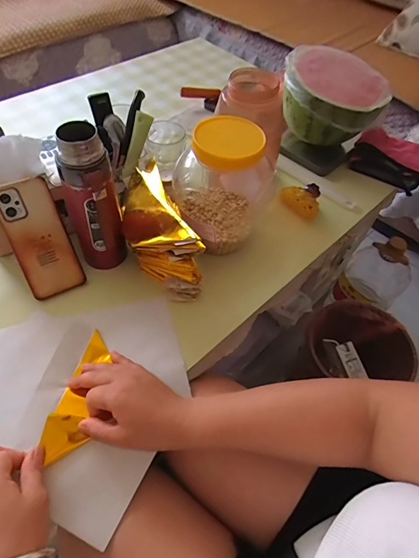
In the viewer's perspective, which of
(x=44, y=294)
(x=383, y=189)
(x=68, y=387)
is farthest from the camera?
(x=383, y=189)

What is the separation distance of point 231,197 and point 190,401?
34.4 cm

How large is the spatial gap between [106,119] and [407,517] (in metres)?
0.616

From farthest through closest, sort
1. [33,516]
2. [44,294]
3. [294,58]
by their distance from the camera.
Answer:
[294,58]
[44,294]
[33,516]

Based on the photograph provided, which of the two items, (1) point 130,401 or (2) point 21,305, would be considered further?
(2) point 21,305

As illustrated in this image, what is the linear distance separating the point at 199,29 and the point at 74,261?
1.269 meters

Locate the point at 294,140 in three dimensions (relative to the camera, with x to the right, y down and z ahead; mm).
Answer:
(179, -291, 755)

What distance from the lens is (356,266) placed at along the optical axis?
1008mm

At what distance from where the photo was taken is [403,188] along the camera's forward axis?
728mm

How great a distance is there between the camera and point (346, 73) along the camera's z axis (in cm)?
66.0

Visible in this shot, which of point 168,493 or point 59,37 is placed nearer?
point 168,493

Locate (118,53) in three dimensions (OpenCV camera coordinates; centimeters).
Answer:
(-34.7, -85.7, 137.2)

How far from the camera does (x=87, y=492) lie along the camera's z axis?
0.380m

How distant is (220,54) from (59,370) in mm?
962

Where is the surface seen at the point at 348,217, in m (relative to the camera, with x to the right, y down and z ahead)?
(0.260, -0.115, 0.674)

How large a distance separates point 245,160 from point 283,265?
0.209 metres

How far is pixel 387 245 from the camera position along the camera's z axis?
2.783ft

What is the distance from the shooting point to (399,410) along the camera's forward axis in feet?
1.067

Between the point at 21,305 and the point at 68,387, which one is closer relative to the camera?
the point at 68,387

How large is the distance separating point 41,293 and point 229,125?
1.159ft

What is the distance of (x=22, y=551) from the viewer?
0.311m

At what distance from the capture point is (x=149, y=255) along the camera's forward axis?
530 mm

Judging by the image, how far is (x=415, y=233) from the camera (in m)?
1.183
